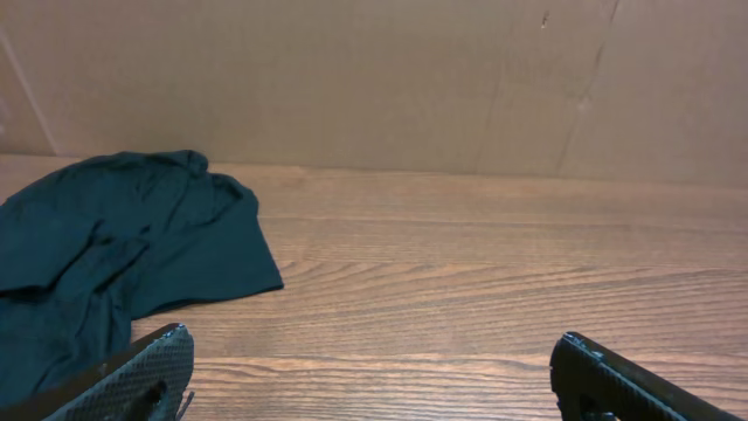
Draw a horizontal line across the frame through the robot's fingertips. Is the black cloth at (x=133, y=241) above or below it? above
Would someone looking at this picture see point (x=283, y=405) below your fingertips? yes
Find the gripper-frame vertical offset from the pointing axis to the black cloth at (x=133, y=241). 12.0 centimetres down
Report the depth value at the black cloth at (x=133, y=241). 37.5 centimetres
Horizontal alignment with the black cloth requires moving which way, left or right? left
